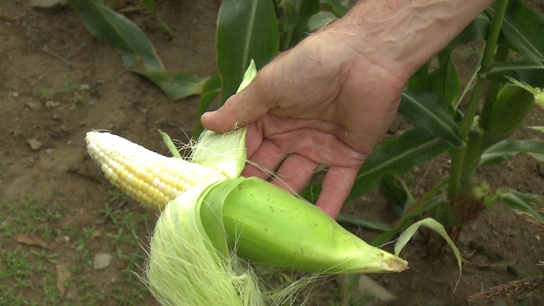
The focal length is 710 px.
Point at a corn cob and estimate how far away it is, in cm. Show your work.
Pixel: (244, 210)
Edge pixels: (89, 147), (402, 269)
Span in the image = sqrt((402 - 89)^2 + (269 - 147)^2) = 336 px
Actual span ≈ 22.0 cm
Depth = focal length * actual span / span in the image = 710 * 22.0 / 336 = 46.5 cm
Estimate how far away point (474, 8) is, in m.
0.497
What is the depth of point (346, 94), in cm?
52.4
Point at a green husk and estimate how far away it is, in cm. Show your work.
Pixel: (214, 250)
Edge pixels: (155, 229), (405, 263)
Span in the image = sqrt((405 - 155)^2 + (263 - 229)^2) = 252 px
Actual span ≈ 16.5 cm
Depth = focal length * actual span / span in the image = 710 * 16.5 / 252 = 46.5 cm
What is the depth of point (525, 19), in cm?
54.7
